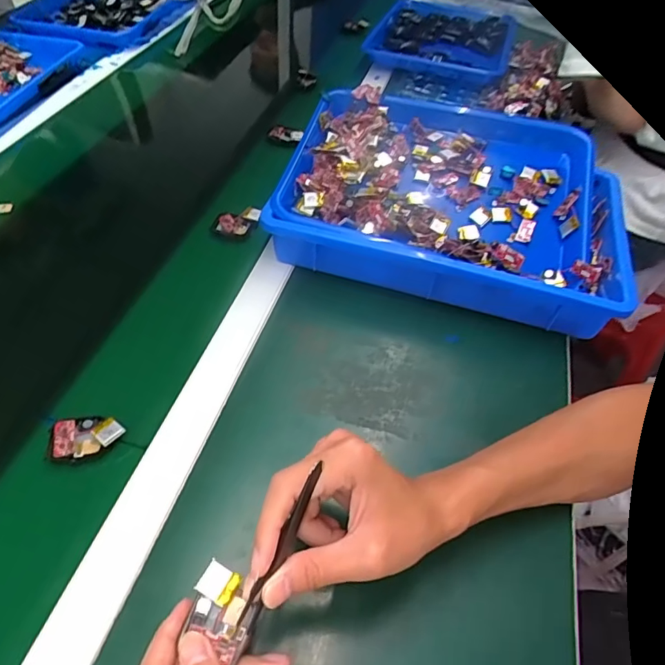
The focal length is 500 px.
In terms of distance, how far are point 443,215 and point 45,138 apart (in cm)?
104.9

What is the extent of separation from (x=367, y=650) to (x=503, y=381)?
0.260 m

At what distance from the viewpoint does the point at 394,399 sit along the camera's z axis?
45.5cm

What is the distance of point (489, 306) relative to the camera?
51.7cm

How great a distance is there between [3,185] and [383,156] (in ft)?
3.344

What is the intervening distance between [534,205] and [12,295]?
1205mm

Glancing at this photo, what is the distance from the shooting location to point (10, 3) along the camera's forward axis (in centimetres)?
212.8

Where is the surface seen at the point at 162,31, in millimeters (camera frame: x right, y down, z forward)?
(-320, -566, 948)

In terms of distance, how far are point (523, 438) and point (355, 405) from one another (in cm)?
14.2

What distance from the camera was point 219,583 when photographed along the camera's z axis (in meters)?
0.302

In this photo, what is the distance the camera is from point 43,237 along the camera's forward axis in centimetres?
127.2

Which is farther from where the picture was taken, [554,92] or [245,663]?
[554,92]

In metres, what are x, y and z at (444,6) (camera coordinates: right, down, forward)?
(0.238, -0.693, 1.072)

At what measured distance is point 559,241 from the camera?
55.2 cm

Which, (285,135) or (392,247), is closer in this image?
(392,247)

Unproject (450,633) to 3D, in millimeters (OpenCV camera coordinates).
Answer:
(78, 199, 334)

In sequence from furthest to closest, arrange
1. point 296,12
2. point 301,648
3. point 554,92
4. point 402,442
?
point 296,12, point 554,92, point 402,442, point 301,648

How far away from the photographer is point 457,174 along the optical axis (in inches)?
23.22

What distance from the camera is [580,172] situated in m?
0.593

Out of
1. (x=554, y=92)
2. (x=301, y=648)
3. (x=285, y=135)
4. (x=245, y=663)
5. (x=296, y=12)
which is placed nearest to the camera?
(x=245, y=663)

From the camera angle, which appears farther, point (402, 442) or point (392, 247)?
point (392, 247)

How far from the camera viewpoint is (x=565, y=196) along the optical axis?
585mm

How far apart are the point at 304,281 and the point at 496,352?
0.702 feet
